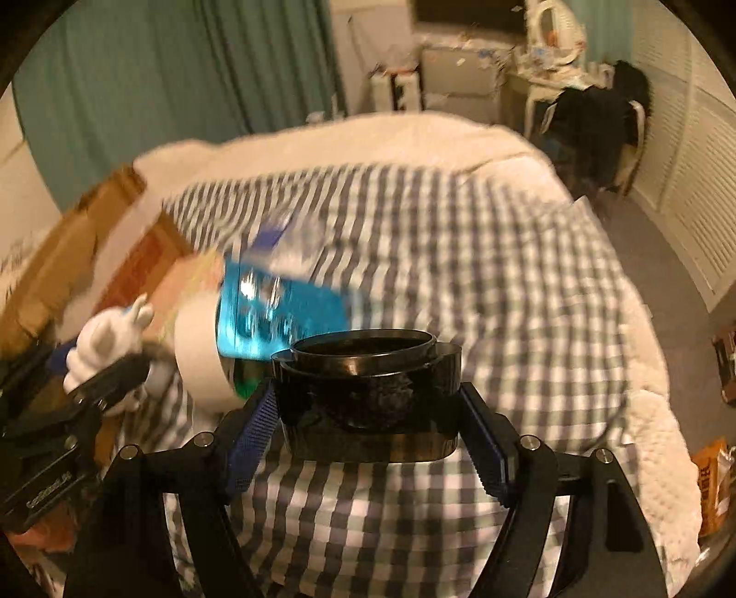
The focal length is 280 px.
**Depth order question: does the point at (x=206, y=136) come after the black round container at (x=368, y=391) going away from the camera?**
Yes.

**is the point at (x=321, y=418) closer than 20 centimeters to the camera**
Yes.

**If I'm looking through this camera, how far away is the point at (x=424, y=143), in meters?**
0.372 meters from the camera.

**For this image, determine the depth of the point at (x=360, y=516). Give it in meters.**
The point at (x=360, y=516) sits about 0.134 meters away.

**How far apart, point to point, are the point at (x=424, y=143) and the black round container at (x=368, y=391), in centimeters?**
Somewhere around 40.5 centimeters.

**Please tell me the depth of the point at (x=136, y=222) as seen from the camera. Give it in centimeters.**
The camera is 19.0 centimeters from the point at (x=136, y=222).

